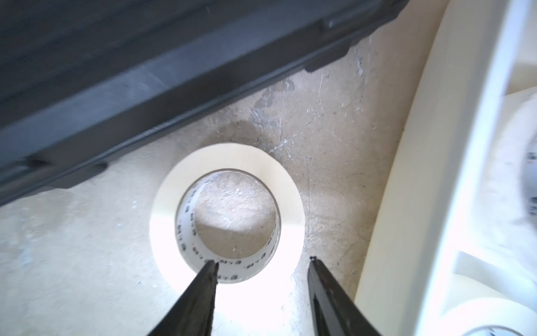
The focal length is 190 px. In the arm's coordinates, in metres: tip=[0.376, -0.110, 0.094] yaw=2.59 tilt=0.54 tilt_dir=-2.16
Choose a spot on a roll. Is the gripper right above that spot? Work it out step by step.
Roll: at (254, 278)
Going straight down, the gripper lands at: (265, 229)
Gap right in the picture: about -0.008 m
Gap up in the picture: about -0.025 m
Picture right, in the arm's axes = (cos(yaw), sin(yaw)) = (cos(2.59), sin(2.59)) = (-0.852, 0.524)
Picture up, in the arm's axes = (-sin(yaw), cos(yaw)) = (-0.524, -0.852)
Move = gap right * picture right + gap up * picture up = -0.008 * (-0.852, 0.524) + (-0.025) * (-0.524, -0.852) = (0.020, 0.017) m
New position = tip + move = (0.376, -0.110) + (0.020, 0.017) = (0.396, -0.093) m
Length of the move = sqrt(0.020^2 + 0.017^2) = 0.026 m
Lined up (within 0.02 m)? 0.026 >= 0.02, so no
